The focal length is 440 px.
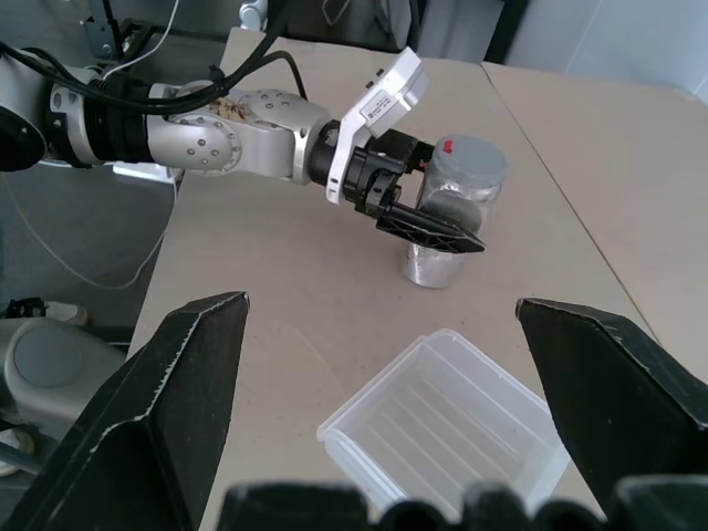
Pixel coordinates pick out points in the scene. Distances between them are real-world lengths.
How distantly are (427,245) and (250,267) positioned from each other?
0.136 meters

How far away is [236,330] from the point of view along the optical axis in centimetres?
9.6

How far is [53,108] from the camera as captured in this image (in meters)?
0.280

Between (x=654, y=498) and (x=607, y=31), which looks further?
(x=607, y=31)

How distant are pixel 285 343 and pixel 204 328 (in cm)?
22.8

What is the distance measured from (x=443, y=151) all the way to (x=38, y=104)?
0.263m

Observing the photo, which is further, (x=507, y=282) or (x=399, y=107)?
(x=507, y=282)

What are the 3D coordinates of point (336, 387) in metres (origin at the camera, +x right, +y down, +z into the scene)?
(-0.006, 0.078, 0.282)

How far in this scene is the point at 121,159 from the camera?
1.007ft

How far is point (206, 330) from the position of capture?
77 millimetres

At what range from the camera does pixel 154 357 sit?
0.218ft

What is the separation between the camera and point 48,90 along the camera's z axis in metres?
0.281

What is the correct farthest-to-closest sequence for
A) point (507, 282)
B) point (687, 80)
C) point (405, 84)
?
point (687, 80)
point (507, 282)
point (405, 84)

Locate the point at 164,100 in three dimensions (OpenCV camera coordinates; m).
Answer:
(-0.119, -0.110, 0.283)

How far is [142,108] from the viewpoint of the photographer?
279 mm

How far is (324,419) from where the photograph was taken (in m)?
0.265

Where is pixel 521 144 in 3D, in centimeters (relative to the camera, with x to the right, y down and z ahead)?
(22.8, -16.0, 55.9)

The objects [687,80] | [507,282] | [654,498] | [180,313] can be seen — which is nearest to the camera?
[654,498]

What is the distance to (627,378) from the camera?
67 mm

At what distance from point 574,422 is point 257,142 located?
0.269m

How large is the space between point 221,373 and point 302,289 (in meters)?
0.250

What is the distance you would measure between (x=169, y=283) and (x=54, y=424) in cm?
19.0

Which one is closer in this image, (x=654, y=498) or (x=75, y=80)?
(x=654, y=498)
